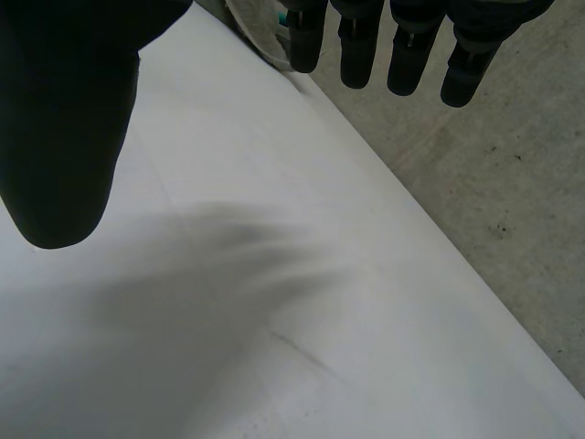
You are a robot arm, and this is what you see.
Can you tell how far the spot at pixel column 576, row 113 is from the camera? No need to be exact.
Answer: 53 centimeters
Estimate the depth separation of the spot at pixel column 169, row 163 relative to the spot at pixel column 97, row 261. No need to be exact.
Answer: 8 centimeters
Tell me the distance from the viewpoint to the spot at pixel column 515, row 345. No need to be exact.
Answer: 47 centimeters
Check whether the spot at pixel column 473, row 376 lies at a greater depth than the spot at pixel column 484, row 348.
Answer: no
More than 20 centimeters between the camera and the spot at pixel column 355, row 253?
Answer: yes
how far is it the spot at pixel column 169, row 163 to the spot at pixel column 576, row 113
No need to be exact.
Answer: 59 centimeters
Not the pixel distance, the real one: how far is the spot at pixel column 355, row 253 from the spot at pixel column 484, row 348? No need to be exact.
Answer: 19 centimeters
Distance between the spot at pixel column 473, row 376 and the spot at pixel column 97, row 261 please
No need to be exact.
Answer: 32 centimeters
